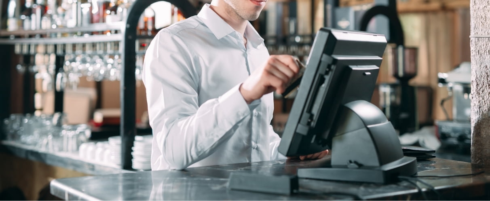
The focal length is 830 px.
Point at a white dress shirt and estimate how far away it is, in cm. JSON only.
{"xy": [205, 95], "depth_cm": 230.1}
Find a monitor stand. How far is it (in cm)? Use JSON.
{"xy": [364, 148], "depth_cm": 187.6}
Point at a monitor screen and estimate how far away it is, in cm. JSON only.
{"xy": [331, 87], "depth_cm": 185.9}
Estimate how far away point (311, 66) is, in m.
1.841
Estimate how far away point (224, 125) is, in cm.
203.5
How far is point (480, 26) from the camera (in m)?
2.244
